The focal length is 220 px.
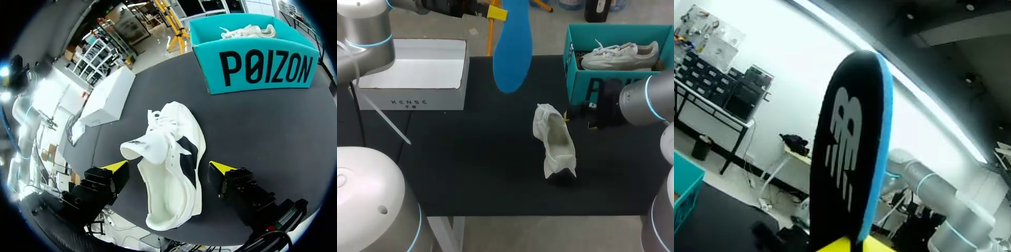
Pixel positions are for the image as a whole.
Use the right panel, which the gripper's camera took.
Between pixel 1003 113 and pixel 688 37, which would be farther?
pixel 1003 113

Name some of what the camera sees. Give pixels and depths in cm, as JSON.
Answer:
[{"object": "insole", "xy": [852, 152], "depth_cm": 11.8}]

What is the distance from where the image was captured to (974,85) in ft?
12.042

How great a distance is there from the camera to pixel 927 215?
230.9 cm

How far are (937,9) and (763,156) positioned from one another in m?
3.467

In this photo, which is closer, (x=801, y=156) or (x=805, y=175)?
(x=801, y=156)

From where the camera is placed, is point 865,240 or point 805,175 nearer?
point 865,240

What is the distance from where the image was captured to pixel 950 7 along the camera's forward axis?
7.868ft

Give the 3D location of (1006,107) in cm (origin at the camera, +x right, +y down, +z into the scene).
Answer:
(323.1, -49.4, 350.1)

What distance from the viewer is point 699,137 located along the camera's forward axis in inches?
98.28

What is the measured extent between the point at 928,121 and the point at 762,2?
362.2cm

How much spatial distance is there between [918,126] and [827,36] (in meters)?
2.249

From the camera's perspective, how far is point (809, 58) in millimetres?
3297

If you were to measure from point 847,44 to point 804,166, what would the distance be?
2.079 metres

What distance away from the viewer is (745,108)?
2.712 meters

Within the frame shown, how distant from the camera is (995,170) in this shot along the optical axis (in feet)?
13.802

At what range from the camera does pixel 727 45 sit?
8.435 ft

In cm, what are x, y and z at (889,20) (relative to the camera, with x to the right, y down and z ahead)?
(71.7, -172.5, 319.5)
